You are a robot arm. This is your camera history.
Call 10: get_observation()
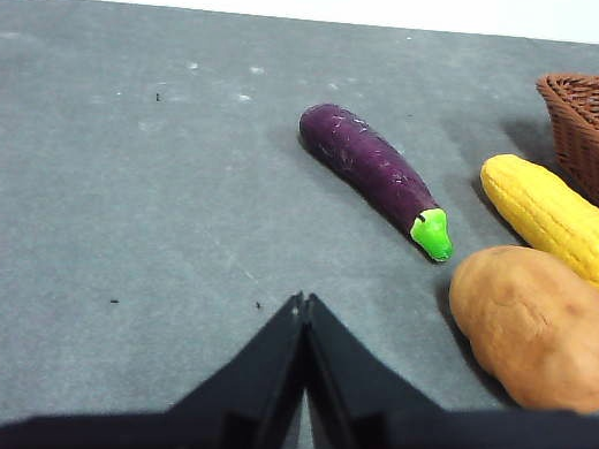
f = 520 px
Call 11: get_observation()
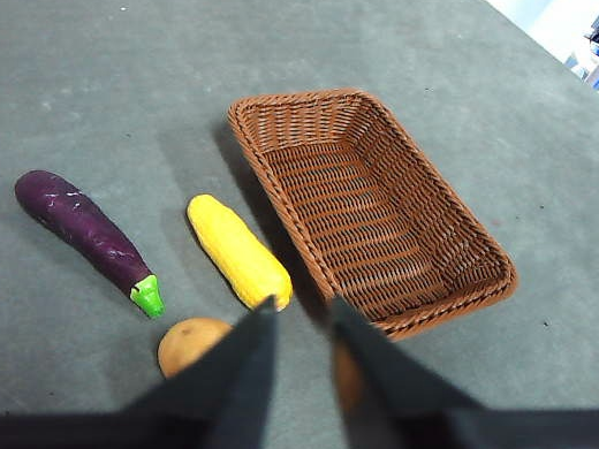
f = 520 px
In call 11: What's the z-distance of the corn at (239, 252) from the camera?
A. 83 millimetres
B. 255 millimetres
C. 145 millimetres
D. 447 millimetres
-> D
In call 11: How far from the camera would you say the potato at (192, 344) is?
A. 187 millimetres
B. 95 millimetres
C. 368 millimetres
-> C
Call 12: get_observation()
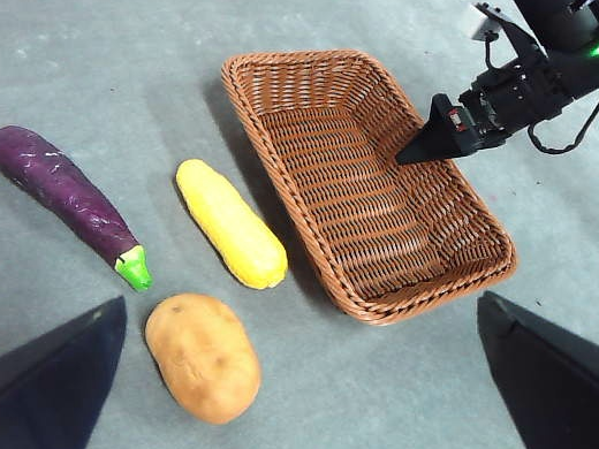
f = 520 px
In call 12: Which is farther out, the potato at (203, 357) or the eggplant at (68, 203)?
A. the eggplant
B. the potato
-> A
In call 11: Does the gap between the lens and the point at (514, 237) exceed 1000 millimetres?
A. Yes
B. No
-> B
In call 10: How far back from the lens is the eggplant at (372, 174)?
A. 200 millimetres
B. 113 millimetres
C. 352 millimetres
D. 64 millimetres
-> C
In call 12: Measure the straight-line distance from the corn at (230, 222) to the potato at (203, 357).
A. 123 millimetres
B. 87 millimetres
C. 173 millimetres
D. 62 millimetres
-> A
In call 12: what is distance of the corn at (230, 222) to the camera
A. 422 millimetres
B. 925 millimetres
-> A
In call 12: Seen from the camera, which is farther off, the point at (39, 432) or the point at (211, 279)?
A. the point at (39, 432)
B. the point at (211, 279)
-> B
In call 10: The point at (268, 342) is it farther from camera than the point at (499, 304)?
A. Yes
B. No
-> B
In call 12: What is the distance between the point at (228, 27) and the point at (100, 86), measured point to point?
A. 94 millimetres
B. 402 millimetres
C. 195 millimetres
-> C
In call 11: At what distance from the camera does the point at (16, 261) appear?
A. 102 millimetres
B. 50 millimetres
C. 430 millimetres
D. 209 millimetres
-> C
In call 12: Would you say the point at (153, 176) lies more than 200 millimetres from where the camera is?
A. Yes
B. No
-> A
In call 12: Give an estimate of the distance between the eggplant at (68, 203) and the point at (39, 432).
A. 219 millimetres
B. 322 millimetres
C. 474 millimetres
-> B
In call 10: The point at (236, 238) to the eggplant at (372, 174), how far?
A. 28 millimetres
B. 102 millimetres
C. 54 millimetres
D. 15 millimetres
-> B
